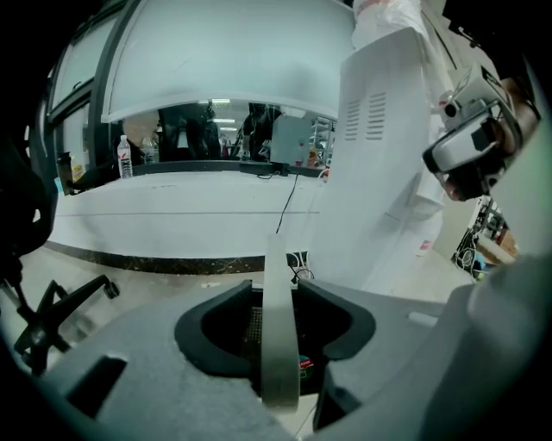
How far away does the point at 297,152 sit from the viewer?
928mm

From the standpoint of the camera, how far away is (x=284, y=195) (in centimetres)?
43.9

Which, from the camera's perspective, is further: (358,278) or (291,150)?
(291,150)

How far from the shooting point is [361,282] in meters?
0.29

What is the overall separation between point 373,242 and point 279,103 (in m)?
0.79

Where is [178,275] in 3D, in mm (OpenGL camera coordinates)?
(-441, -259, -479)

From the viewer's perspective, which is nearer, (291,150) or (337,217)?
(337,217)

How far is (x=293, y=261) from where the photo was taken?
575mm

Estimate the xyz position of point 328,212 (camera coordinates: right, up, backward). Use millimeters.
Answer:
(184, 20, -437)

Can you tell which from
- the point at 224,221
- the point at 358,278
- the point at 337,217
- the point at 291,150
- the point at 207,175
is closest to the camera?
the point at 358,278

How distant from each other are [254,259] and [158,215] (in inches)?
16.02

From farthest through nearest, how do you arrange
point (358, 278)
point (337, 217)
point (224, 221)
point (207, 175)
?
point (207, 175) > point (224, 221) > point (337, 217) > point (358, 278)

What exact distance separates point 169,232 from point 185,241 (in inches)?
2.75

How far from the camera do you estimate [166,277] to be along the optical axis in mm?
451

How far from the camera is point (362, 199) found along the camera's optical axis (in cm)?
29.3

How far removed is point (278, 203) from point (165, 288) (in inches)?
23.20

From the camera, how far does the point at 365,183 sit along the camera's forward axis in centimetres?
28.0

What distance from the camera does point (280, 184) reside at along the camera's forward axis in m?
0.42

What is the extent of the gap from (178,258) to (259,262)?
1.118 ft

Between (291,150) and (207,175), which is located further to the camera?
(291,150)

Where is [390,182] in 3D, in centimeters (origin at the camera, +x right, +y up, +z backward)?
(24.0, 7.6, -21.6)

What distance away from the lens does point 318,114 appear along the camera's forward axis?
0.66 m

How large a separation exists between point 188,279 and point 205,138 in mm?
968
